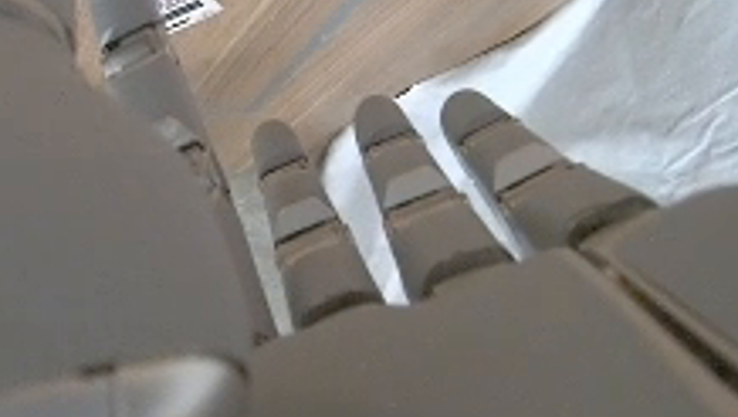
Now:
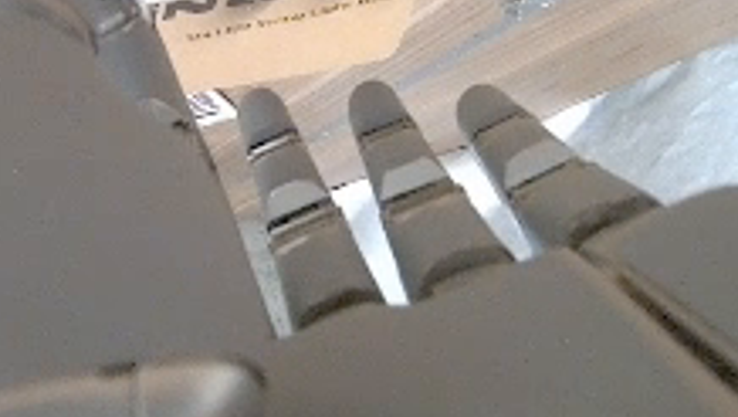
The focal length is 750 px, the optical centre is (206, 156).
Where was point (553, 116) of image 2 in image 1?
[569, 10]
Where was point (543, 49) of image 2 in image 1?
out of view
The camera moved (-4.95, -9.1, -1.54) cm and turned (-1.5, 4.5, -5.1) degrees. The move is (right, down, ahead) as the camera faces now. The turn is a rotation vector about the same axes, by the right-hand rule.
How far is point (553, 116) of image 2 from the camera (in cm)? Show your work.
Match in image 1: (569, 10)
Lens distortion: small, but non-square pixels can throw off triangulation
Depth ≈ 79.4 cm
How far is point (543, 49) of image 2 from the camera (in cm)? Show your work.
Match in image 1: out of view, so can't triangulate
Depth ≈ 58.4 cm
